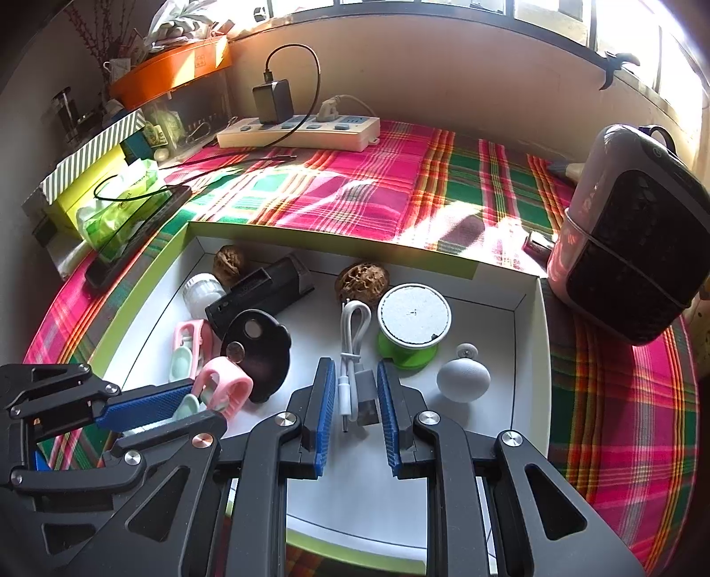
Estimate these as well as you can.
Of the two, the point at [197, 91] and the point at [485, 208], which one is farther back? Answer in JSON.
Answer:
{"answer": "point at [197, 91]"}
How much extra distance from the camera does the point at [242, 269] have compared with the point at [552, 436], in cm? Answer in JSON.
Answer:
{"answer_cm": 5.9}
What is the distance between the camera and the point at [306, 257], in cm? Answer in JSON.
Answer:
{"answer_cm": 16.7}
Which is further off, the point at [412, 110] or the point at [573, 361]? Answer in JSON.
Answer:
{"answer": "point at [412, 110]"}
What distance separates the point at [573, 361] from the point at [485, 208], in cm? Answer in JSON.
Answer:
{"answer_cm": 15.3}
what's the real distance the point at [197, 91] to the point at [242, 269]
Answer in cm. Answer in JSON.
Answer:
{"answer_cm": 47.4}
